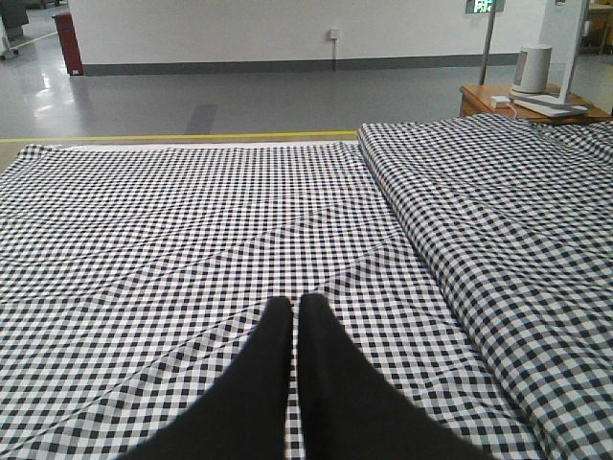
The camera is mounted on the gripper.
- distance camera to point (x=292, y=320) (millimetres): 100
- depth at point (x=259, y=197) (millimetres): 1189
- point (x=522, y=403) range from camera (millimetres): 582
- deeper object, point (x=143, y=229) vs point (x=223, y=305): point (x=143, y=229)
- depth of point (x=270, y=341) (millimetres): 92
- depth to point (x=308, y=177) (millimetres): 1288
- d(point (x=143, y=229), point (x=292, y=320)) (millimetres): 1025
